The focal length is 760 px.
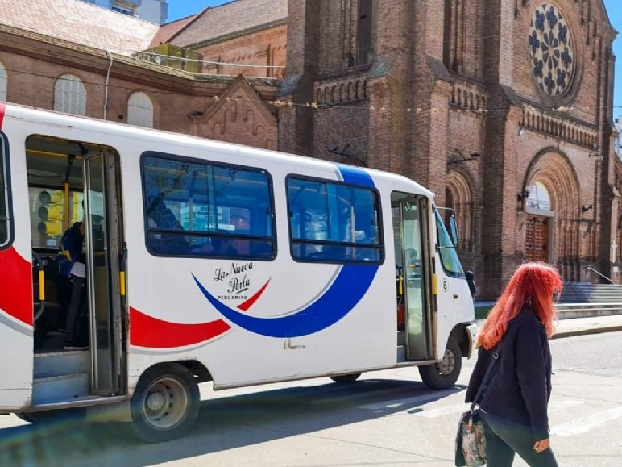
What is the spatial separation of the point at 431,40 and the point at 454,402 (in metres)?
17.1

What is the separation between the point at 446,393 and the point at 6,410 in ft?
20.0

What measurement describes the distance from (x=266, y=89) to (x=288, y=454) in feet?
71.5

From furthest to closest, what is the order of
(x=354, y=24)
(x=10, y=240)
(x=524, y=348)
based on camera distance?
(x=354, y=24) > (x=10, y=240) > (x=524, y=348)

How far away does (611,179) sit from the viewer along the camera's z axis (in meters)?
33.1

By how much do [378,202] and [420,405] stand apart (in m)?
2.58

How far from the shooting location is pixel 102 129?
6996mm

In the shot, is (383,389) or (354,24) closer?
(383,389)

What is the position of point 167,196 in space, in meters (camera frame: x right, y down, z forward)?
(-1.39, -0.36, 7.42)

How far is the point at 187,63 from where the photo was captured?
1252 inches

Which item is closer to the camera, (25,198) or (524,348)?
(524,348)

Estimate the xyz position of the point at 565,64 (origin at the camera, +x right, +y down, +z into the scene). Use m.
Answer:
(10.57, -7.04, 31.66)

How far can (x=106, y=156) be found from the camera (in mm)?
7145

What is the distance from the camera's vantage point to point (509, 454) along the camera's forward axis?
4.30 meters

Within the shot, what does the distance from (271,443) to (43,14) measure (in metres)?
30.4

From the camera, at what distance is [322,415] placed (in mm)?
8727

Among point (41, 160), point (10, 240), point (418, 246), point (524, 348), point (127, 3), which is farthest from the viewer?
point (127, 3)

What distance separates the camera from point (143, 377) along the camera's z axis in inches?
279

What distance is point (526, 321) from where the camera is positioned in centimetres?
411

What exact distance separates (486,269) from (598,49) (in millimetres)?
13112

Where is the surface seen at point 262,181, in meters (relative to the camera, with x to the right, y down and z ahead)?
(-0.53, -0.57, 8.24)

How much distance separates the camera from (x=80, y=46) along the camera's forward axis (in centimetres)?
2622

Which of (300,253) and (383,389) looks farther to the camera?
(383,389)
